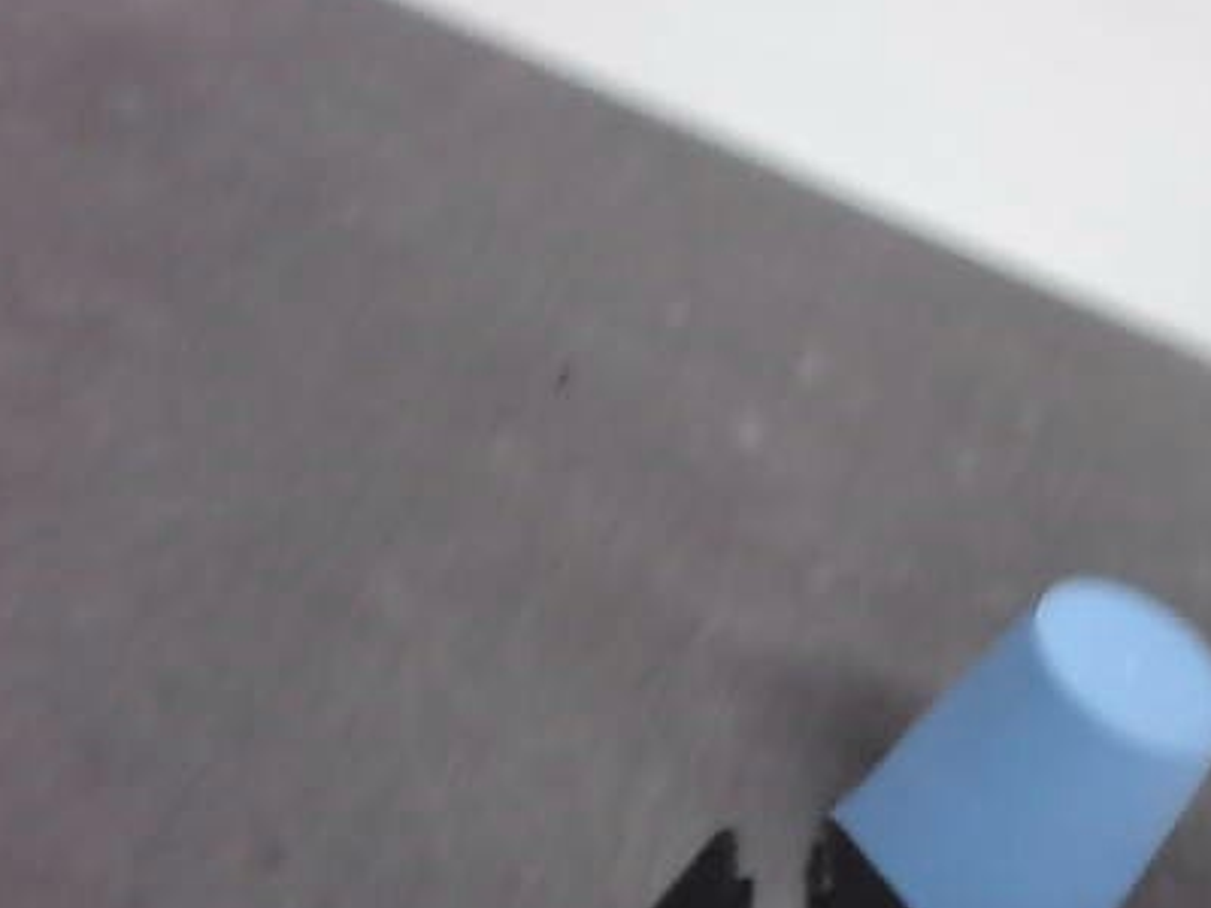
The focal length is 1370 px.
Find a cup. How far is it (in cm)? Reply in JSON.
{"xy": [1024, 803], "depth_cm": 34.8}
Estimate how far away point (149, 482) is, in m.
0.42
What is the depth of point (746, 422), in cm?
56.5
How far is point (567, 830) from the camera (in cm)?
38.3
